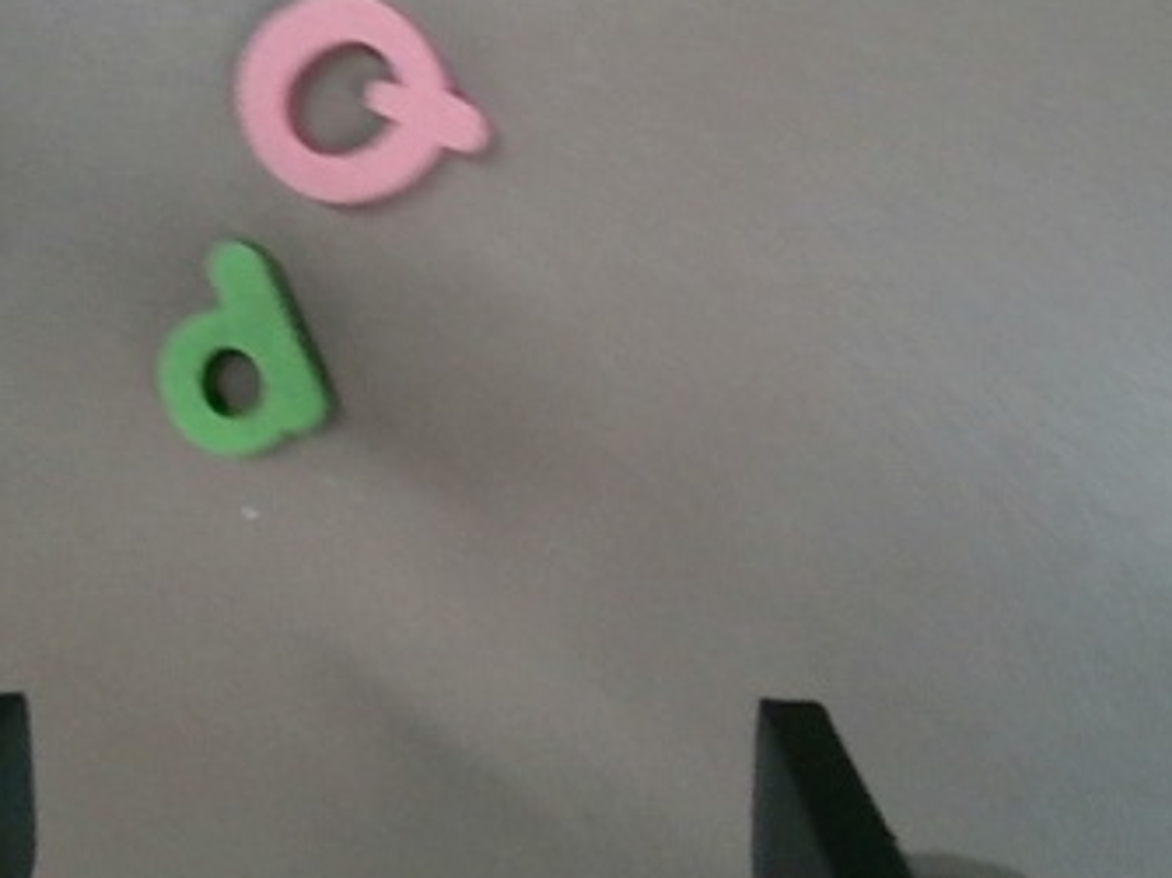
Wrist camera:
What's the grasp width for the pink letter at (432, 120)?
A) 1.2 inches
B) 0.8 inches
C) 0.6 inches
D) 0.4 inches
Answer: A
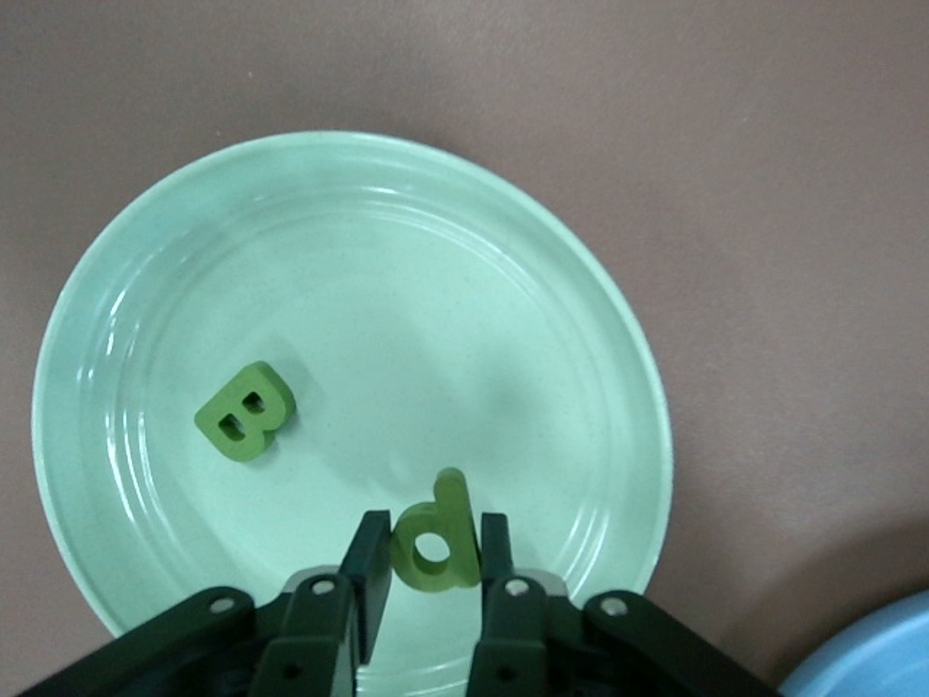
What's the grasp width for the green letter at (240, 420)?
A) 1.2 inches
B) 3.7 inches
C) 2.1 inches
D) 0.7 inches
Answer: A
